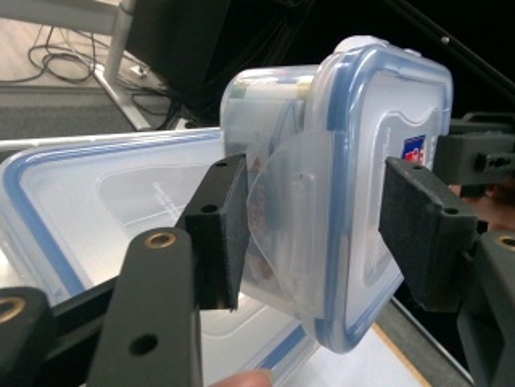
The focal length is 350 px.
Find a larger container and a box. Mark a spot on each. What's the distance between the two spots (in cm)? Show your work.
Larger container: at (317, 120), depth ≈ 10.0 cm
Box: at (86, 195), depth ≈ 13.3 cm
Gap in the image plane ≈ 8.9 cm
Depth gap = 13.3 − 10.0 = 3.3 cm
Straight-line distance = √(gap in the image plane² + depth gap²) = √(8.9² + 3.3²) = 9.5 cm
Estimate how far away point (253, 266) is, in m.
0.140
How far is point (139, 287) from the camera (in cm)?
6.1
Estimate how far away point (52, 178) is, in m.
0.131
